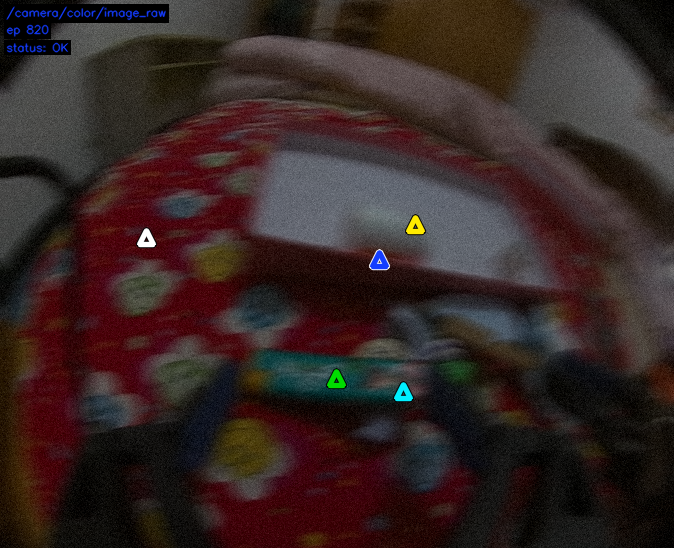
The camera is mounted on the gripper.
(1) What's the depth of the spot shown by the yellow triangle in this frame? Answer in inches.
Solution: I'd say 5.6 inches.
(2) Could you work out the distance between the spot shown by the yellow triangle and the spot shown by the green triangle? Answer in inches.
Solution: ~3.6 inches
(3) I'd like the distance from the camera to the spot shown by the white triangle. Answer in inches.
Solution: About 5.5 inches.
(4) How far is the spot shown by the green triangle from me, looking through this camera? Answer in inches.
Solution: Roughly 4.1 inches from the viewpoint.
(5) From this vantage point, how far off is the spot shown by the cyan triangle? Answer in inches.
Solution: Roughly 3.9 inches from the viewpoint.
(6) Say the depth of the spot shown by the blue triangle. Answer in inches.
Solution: Approximately 5.1 inches.
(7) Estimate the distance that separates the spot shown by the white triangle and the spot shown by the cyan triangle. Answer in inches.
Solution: About 6.9 inches apart.
